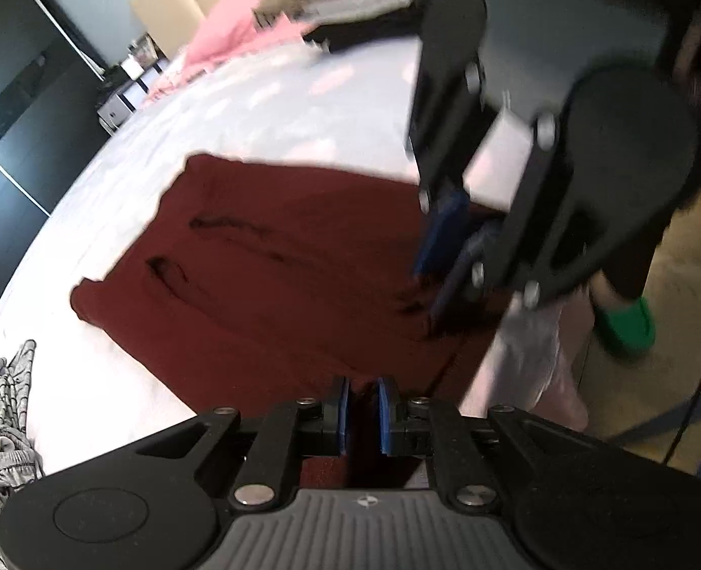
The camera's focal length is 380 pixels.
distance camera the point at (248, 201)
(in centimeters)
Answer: 31.9 centimeters
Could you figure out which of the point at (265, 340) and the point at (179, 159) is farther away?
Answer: The point at (179, 159)
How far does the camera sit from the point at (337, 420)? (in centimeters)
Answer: 11.0 centimeters
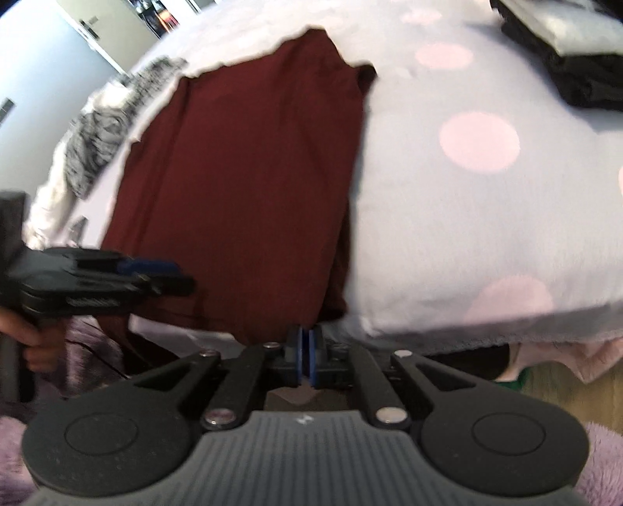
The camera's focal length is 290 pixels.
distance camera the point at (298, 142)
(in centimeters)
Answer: 26.6 centimeters
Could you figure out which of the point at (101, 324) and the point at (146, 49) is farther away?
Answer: The point at (146, 49)
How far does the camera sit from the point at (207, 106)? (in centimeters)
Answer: 38.6 centimeters
